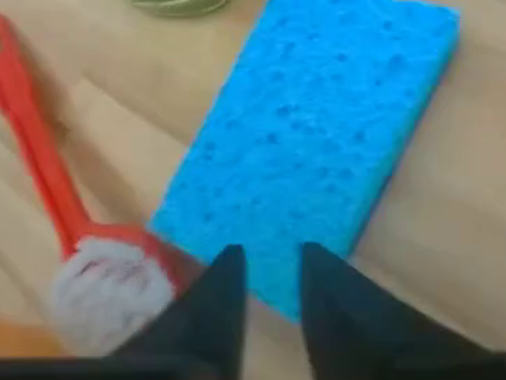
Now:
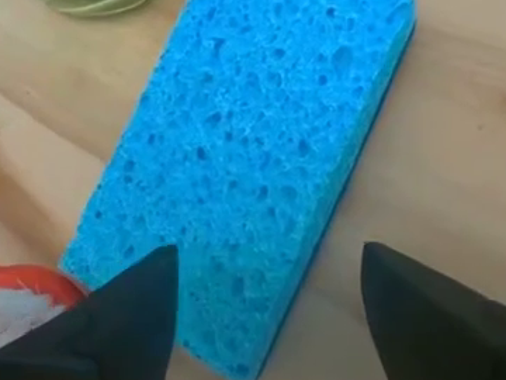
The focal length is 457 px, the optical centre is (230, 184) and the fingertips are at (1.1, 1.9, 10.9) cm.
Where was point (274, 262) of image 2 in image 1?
[331, 229]
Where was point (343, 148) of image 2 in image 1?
[393, 139]
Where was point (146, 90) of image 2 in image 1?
[226, 84]
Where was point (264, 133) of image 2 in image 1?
[327, 123]
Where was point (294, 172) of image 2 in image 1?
[351, 157]
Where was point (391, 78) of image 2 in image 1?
[437, 82]
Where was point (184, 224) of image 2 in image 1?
[256, 196]
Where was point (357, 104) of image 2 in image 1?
[406, 104]
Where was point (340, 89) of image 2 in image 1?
[393, 90]
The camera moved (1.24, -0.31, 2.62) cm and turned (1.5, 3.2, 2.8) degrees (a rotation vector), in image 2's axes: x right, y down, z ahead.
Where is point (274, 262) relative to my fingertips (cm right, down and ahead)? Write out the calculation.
Same point in image 1: (331, 229)
Lens distortion: small
Without the rotation = (331, 229) rotated by (-1.5, -3.2, -2.8) degrees = (307, 236)
Parallax in x = 307 - 274 = 33 px
Pixels from centre = 307 - 230 = 77 px
Depth = (focal length * move right - pixels from centre * move ahead) / parallax = (457 * 1.24 - 77 * 2.62) / 33 = (566.68 - 201.74) / 33 = 364.94 / 33 = 11.1 cm
Right of the camera = (x - centre x) * depth / focal length = (274 - 230) * 11.1 / 457 = 1.1 cm
Down from the camera = (y - centre y) * depth / focal length = (262 - 184) * 11.1 / 457 = 1.9 cm
From the fingertips = (right, down, depth) - fingertips = (1.1, 1.9, 11.1) - (1.1, 1.9, 10.9) = (0.0, 0.0, 0.2) cm
Is that point where the fingertips would close? yes
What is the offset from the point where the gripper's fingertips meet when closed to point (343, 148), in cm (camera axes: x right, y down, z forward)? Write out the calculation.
Same point in image 1: (393, 139)
Lens distortion: small
Without the rotation = (393, 139) rotated by (-1.5, -3.2, -2.8) degrees = (362, 145)
Parallax in x = 362 - 343 = 19 px
Pixels from centre = 362 - 230 = 132 px
Depth = (focal length * move right - pixels from centre * move ahead) / parallax = (457 * 1.24 - 132 * 2.62) / 19 = (566.68 - 345.84) / 19 = 220.84 / 19 = 11.6 cm
Right of the camera = (x - centre x) * depth / focal length = (343 - 230) * 11.6 / 457 = 2.9 cm
Down from the camera = (y - centre y) * depth / focal length = (148 - 184) * 11.6 / 457 = -0.9 cm
From the fingertips = (right, down, depth) - fingertips = (2.9, -0.9, 11.6) - (1.1, 1.9, 10.9) = (1.8, -2.8, 0.7) cm
Is that point where the fingertips would close? no
